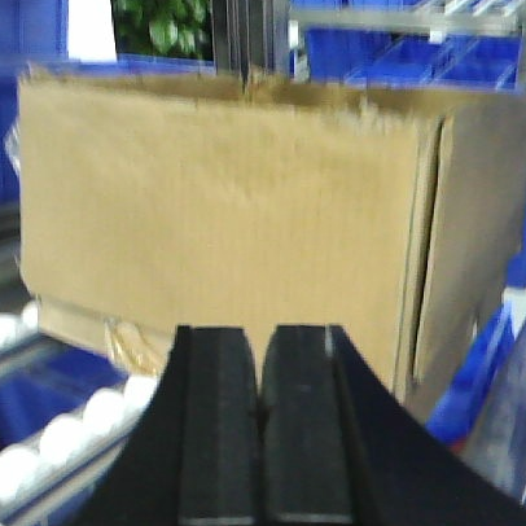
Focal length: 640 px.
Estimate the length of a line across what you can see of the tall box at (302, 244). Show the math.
Actual size ~ 39.2 cm
Endpoints: (22, 224), (508, 259)
Size in pixels = sqrt((508 - 22)**2 + (259 - 224)**2) = 487 px
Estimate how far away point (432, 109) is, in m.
0.582
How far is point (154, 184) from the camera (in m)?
0.408
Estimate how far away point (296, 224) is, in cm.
35.9
